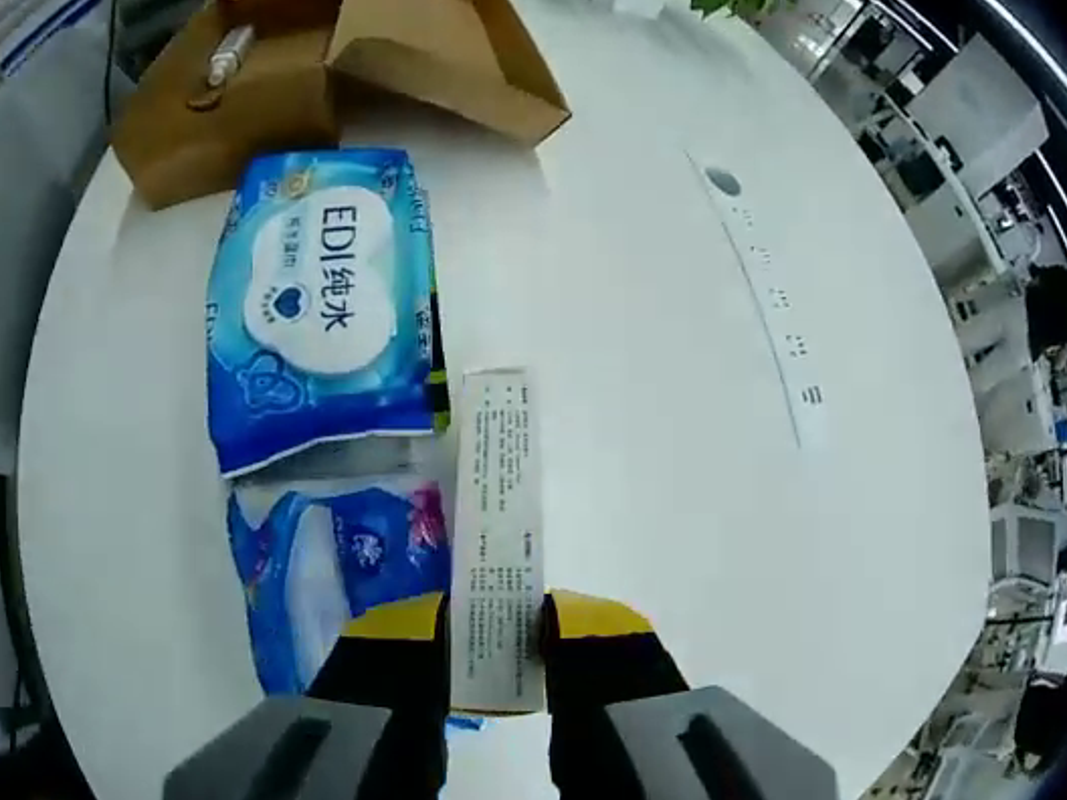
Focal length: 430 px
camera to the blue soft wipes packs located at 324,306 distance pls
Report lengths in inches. 7.1 in
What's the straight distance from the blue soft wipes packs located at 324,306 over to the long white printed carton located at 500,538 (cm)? 13.1 cm
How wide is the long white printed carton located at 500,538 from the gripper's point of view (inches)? 1.0 in
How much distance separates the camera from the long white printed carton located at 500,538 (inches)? 4.8 in
